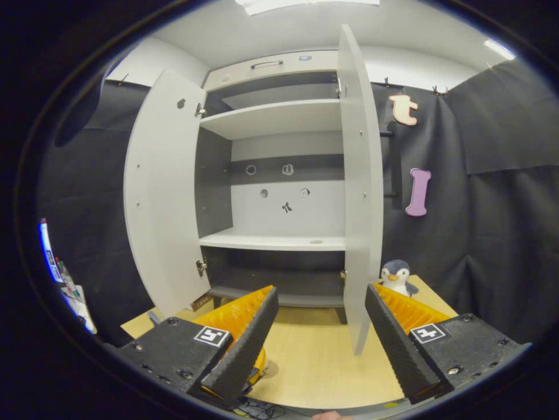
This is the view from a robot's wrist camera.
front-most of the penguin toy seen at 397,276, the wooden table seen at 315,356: The wooden table.
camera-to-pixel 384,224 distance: 90.3 centimeters.
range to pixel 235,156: 80.6 centimeters.
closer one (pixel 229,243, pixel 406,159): Pixel 229,243.
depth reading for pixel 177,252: 47.5 centimeters.
